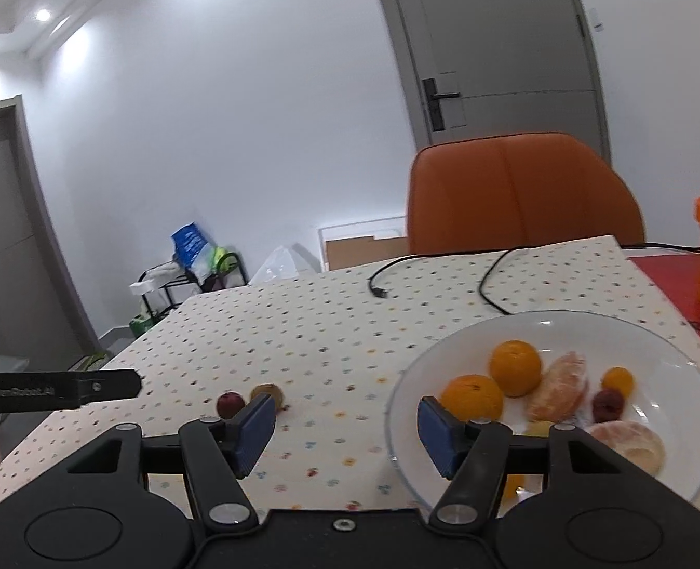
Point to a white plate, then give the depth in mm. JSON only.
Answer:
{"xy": [666, 351], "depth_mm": 198}

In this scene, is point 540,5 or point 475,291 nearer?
point 475,291

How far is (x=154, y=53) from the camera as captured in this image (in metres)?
1.672

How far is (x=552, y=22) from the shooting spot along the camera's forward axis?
1.221 metres

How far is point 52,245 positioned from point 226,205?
1.428 meters

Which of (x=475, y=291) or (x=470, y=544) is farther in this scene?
(x=475, y=291)

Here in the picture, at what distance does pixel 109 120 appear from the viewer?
189.3cm

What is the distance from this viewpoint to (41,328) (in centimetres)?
207.5

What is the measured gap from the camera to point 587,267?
420mm

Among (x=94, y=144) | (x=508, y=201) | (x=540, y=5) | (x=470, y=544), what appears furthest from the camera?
(x=94, y=144)

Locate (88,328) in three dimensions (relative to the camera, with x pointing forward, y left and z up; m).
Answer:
(2.363, 1.916, -0.288)

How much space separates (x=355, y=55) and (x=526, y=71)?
745mm

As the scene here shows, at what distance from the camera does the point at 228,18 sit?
1534 millimetres

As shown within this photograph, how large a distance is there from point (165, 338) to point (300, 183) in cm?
142.1

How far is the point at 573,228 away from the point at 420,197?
30.3 cm

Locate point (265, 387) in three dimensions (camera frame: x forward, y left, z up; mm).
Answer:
(311, 71, -85)

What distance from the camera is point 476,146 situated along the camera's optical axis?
66.6cm

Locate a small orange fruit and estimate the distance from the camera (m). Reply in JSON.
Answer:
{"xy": [617, 381], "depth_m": 0.206}

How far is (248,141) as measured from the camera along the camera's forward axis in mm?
1787
